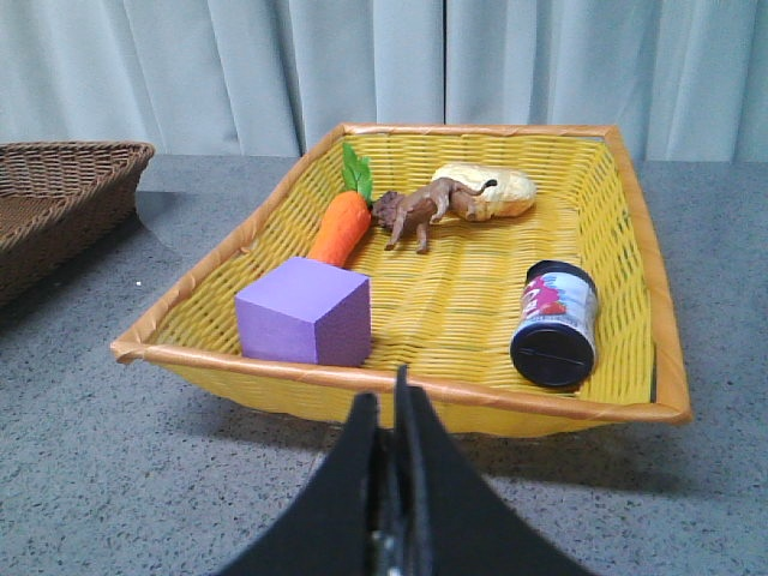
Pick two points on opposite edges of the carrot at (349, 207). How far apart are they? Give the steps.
True size ≈ 3.6 cm
Opposite edges: (331, 201), (370, 214)
Size in the image = √((370 − 331)² + (214 − 201)²) = 41 px
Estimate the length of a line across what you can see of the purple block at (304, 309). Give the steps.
True size ≈ 8.4 cm
Opposite edges: (235, 305), (370, 314)
Size in the image = √((370 − 235)² + (314 − 305)²) = 135 px
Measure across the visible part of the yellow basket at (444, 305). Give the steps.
True size ≈ 29.9 cm
Opposite edges: (182, 278), (667, 282)
Size in the image = √((667 − 182)² + (282 − 278)²) = 485 px
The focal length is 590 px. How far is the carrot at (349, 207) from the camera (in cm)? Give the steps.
Depth = focal length × true size / size in the image = 590 × 3.6 / 41 = 51.8 cm
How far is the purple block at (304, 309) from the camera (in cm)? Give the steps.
Depth = focal length × true size / size in the image = 590 × 8.4 / 135 = 36.7 cm
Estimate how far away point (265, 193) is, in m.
0.687
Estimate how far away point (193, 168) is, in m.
0.777
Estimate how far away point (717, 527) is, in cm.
28.4
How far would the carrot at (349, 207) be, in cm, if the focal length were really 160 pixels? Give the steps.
Depth = focal length × true size / size in the image = 160 × 3.6 / 41 = 14.0 cm
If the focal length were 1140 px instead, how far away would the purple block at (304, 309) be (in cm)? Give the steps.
Depth = focal length × true size / size in the image = 1140 × 8.4 / 135 = 70.9 cm
